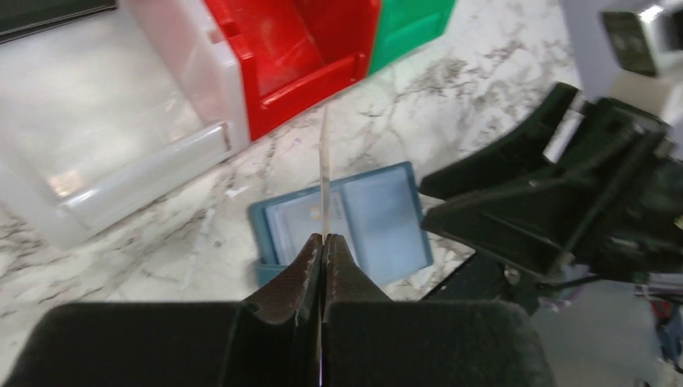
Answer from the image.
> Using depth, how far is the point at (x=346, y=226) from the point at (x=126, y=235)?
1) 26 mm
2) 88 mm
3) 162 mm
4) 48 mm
3) 162 mm
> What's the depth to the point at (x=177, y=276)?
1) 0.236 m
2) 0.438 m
1) 0.236 m
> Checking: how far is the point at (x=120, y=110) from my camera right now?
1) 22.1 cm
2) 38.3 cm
1) 22.1 cm
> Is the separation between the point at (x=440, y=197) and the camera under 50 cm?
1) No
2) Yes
2) Yes
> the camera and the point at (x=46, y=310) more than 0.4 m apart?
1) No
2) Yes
1) No
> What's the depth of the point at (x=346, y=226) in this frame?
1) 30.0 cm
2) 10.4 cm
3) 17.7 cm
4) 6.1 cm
1) 30.0 cm
